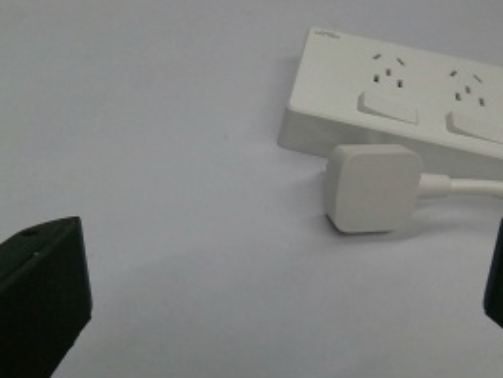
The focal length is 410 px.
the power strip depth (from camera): 20.6 cm
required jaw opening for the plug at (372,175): 3.9 cm
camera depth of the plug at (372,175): 16.6 cm
